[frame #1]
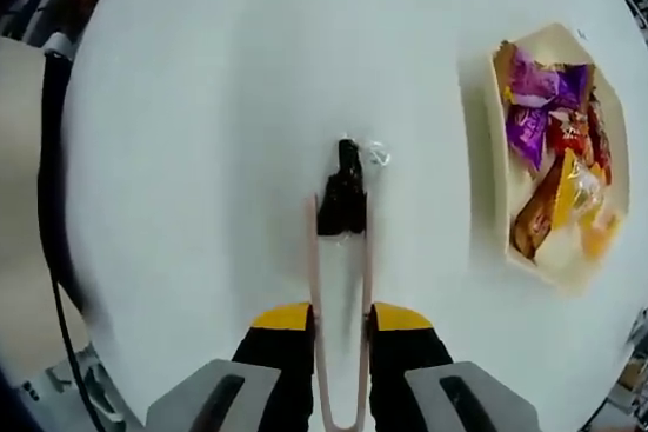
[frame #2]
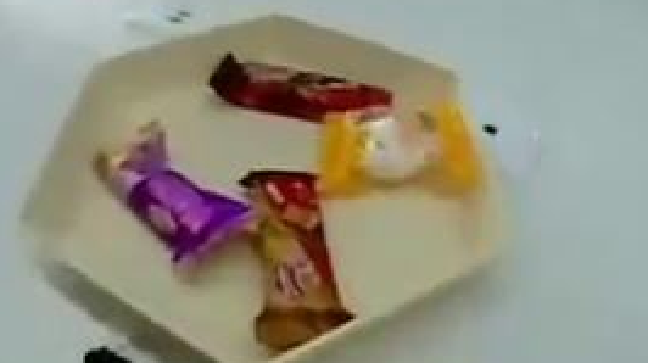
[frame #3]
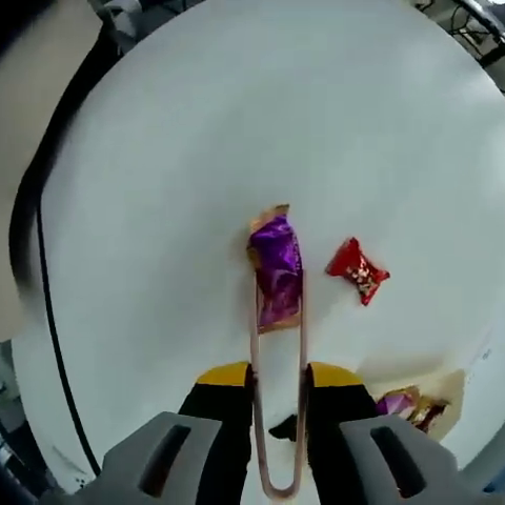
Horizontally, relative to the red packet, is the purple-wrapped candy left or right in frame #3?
left

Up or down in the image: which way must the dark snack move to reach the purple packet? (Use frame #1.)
up

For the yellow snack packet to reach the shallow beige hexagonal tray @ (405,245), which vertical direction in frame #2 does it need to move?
down

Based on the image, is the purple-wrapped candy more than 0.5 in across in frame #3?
Yep.

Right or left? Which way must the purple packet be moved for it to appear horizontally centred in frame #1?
left

